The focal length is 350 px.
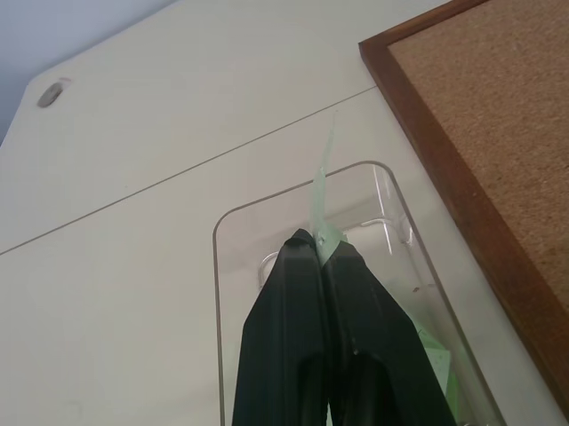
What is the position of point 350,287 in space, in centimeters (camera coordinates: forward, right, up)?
(7.0, 1.3, -1.4)

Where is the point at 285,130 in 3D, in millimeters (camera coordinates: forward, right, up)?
(295, 1, 73)

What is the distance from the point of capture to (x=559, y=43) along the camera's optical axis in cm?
22.1

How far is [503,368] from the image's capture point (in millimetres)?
153

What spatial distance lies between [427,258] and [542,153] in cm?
8.5

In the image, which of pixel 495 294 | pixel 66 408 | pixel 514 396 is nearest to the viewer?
pixel 514 396

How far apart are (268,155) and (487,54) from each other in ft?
0.567

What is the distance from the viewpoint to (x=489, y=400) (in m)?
0.149

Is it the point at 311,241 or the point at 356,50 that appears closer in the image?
the point at 311,241

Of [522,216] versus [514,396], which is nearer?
[514,396]

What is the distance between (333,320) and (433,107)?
0.692 feet

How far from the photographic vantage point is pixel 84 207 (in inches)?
13.68

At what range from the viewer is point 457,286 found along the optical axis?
0.178 m

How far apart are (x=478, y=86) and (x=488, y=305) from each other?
0.477ft

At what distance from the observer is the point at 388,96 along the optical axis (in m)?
0.255

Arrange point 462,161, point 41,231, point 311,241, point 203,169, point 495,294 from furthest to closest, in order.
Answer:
1. point 41,231
2. point 203,169
3. point 462,161
4. point 495,294
5. point 311,241

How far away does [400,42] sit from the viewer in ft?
0.923

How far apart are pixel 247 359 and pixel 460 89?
23.9 centimetres

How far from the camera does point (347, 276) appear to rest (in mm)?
73

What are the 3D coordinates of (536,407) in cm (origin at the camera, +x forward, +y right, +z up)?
(14.1, 10.3, -7.9)

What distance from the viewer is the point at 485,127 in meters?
0.209

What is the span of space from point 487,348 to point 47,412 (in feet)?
0.922

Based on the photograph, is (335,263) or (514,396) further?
(514,396)
